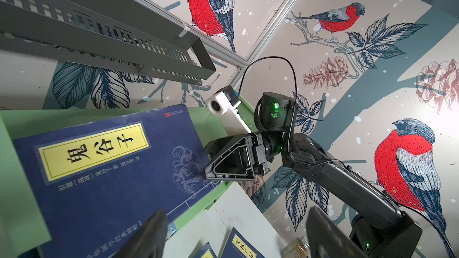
Q1. If the robot shifts sideways to the camera's left, does it go away from or toward the book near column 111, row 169?
A1. toward

Q2. Which side of the book is its near side to the gripper, right or left, as the camera sees it?
A2. right

